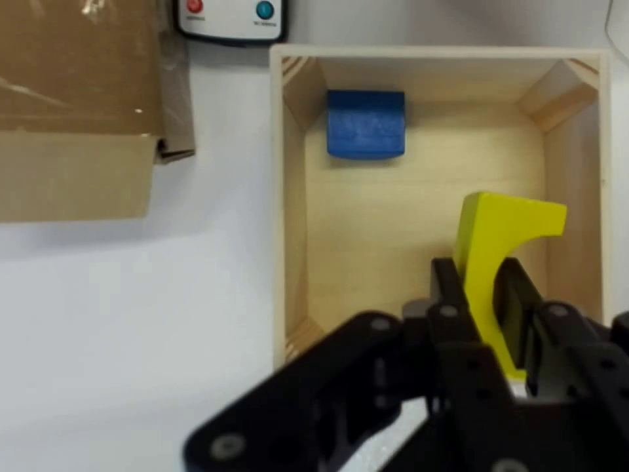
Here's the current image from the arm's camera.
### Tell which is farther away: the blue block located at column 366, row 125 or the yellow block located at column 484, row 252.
blue block

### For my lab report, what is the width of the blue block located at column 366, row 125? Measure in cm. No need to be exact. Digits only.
4

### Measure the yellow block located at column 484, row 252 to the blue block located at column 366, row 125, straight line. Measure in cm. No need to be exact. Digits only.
9

